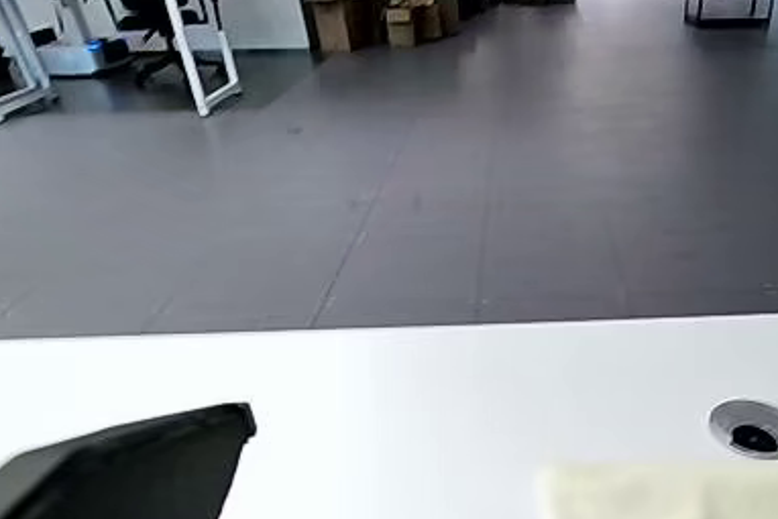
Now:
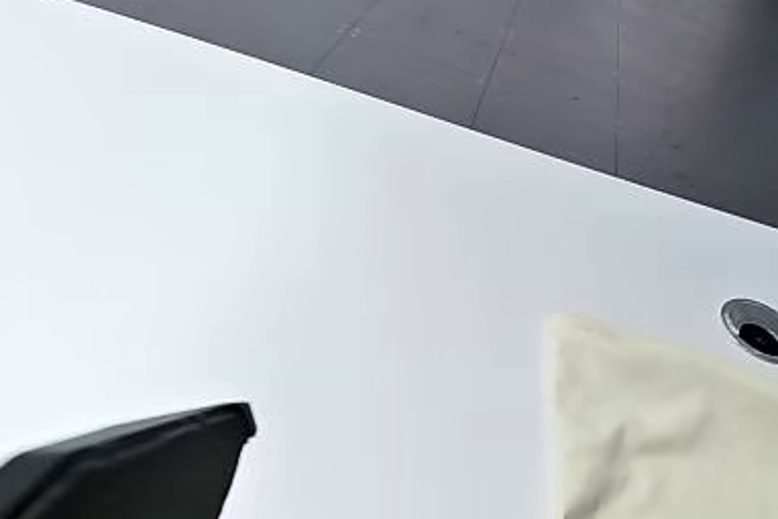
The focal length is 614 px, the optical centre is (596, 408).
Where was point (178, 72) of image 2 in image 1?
[200, 363]
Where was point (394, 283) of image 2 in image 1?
[401, 492]
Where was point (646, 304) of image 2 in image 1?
[634, 430]
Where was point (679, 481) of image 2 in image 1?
out of view
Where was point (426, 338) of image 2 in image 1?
out of view
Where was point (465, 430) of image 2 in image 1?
out of view
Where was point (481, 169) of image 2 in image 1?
[463, 355]
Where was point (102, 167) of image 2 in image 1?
hidden
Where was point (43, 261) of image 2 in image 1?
out of view
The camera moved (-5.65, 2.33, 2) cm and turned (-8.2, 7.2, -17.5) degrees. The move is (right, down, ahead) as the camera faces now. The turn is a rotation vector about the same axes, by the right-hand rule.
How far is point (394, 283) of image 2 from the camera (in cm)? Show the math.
In image 1: (401, 492)
Lens distortion: small
Without the rotation = (401, 492) rotated by (8.2, -7.2, 17.5) degrees = (310, 329)
Disparity in x = 310 − 394 = -84 px
Pixels from centre = 310 − 596 = -286 px
Depth = (focal length × move right − pixels from centre × move ahead) / disparity = (614 × (-5.65) − (-286) × 2) / (-84) = (-3469.1 − (-572)) / (-84) = -2897.1 / (-84) = 34.5 cm
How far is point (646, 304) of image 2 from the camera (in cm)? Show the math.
In image 1: (634, 430)
Lens distortion: small
Without the rotation = (634, 430) rotated by (8.2, -7.2, 17.5) degrees = (563, 342)
Disparity in x = 563 − 646 = -83 px
Pixels from centre = 563 − 596 = -33 px
Depth = (focal length × move right − pixels from centre × move ahead) / disparity = (614 × (-5.65) − (-33) × 2) / (-83) = (-3469.1 − (-66)) / (-83) = -3403.1 / (-83) = 41.0 cm
